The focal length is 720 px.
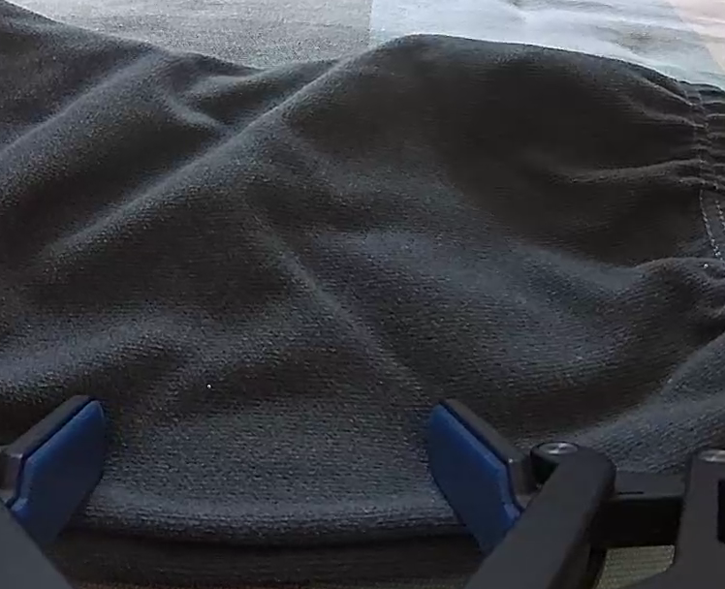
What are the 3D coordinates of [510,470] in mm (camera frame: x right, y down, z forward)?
(22, 25, 101)

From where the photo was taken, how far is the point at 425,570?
0.420 feet

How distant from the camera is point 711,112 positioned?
20.9 centimetres

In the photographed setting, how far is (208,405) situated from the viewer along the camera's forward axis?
156 mm

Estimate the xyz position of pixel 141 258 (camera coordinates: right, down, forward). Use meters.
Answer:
(-0.055, -0.009, 0.175)

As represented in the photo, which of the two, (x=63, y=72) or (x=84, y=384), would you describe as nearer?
(x=84, y=384)

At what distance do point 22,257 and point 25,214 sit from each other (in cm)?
1.2

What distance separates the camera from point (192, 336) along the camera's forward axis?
0.541 feet

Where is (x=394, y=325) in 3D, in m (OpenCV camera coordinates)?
(0.008, 0.007, 0.175)

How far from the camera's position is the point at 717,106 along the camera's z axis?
211mm

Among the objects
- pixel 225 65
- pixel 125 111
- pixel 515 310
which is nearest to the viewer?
pixel 515 310

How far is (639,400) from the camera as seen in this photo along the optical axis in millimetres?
161

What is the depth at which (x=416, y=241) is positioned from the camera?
19.4 cm

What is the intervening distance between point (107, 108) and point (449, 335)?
12.0 cm

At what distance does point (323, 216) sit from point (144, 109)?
0.066 m

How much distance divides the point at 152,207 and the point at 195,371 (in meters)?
0.049

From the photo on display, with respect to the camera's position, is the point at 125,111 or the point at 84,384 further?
the point at 125,111

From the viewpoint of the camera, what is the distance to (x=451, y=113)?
22.2cm

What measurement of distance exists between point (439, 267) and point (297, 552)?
0.085 meters

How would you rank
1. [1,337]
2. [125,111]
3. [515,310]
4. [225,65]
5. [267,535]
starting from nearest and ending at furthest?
[267,535]
[1,337]
[515,310]
[125,111]
[225,65]

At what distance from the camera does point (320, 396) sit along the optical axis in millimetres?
161

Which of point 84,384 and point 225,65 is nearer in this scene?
point 84,384

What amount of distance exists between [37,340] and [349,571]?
90 mm
